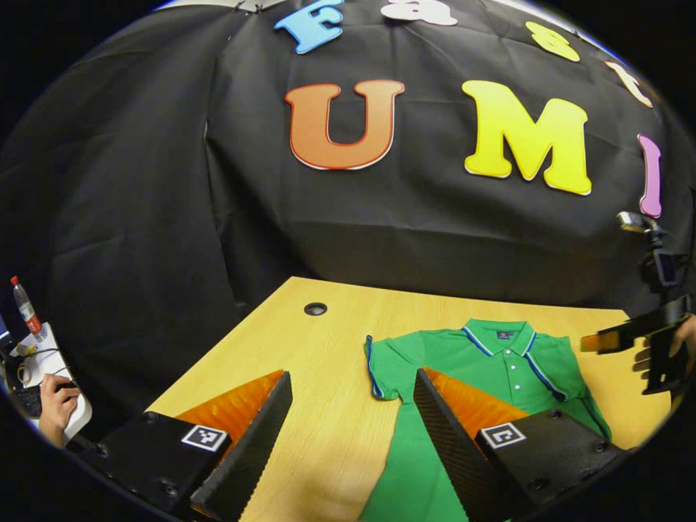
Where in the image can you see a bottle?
(26, 306)

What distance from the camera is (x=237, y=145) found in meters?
0.559

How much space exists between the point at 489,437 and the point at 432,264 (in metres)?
0.544

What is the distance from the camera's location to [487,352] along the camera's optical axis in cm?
38.4

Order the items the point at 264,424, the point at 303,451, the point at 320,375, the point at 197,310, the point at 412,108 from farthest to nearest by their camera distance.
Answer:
1. the point at 197,310
2. the point at 412,108
3. the point at 320,375
4. the point at 303,451
5. the point at 264,424

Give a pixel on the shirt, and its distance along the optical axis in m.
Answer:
[494, 364], 0.352 m

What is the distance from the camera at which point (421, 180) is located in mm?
517

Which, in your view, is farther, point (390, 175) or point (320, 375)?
point (390, 175)

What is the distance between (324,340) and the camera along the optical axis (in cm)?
45.3

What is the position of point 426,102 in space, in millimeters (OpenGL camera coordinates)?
(174, 418, -456)

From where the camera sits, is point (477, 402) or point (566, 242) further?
point (566, 242)

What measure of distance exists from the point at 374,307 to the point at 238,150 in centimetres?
56.9

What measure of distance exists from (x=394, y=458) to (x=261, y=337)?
344 mm

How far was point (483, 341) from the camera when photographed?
415 millimetres

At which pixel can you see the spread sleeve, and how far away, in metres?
[384, 368], 0.381 metres

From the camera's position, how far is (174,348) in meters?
0.569

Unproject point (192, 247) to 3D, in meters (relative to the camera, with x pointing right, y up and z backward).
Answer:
(-0.423, 0.047, -0.594)

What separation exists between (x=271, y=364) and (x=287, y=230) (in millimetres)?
384

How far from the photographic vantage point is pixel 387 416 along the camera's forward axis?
0.928 ft

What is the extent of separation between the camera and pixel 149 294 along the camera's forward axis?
0.495m
